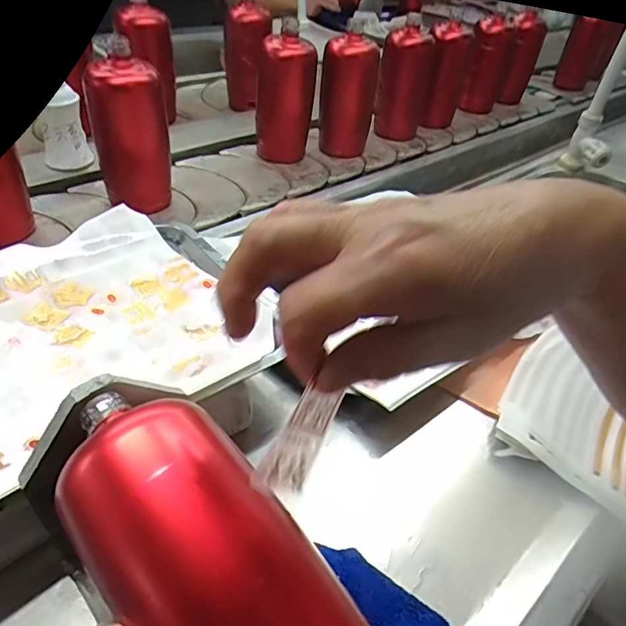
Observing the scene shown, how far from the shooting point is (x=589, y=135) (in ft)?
2.842

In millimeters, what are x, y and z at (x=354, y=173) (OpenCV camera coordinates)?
(63, -213, 753)

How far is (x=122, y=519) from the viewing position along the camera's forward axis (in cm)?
22.0

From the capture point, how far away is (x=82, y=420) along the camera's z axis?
0.865ft

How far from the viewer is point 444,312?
0.168m

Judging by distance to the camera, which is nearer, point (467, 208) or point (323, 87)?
point (467, 208)

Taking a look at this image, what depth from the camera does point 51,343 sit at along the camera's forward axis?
40.9 cm

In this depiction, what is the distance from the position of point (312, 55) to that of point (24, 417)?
0.590m

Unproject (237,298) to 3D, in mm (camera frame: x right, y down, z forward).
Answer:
(-29, -6, 195)

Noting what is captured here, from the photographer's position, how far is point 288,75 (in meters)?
0.708

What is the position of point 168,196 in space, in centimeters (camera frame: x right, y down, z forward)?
(-18.6, -14.9, 63.9)

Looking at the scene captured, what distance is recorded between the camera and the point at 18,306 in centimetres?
44.0

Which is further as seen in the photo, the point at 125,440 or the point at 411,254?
the point at 125,440

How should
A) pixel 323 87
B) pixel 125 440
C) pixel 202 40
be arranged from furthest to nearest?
pixel 202 40 → pixel 323 87 → pixel 125 440

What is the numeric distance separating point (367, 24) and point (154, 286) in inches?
69.08

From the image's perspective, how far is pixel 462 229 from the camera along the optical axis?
16.6 centimetres

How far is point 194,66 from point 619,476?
167.8 centimetres

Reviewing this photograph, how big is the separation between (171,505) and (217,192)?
0.521 meters

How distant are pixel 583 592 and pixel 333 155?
70.1 cm

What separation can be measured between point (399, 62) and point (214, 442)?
0.780m

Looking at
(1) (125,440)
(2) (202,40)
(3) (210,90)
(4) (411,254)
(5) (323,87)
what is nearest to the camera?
(4) (411,254)

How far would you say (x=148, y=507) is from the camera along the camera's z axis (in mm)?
224

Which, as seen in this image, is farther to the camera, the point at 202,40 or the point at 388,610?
the point at 202,40
